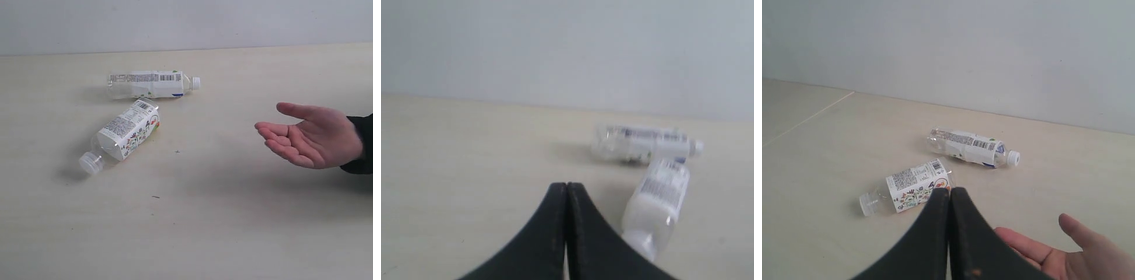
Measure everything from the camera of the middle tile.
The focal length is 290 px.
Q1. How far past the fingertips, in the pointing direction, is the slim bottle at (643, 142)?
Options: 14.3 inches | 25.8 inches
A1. 14.3 inches

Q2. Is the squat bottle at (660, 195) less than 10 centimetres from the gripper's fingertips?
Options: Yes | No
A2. No

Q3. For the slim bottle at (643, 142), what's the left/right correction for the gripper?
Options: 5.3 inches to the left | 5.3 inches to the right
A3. 5.3 inches to the right

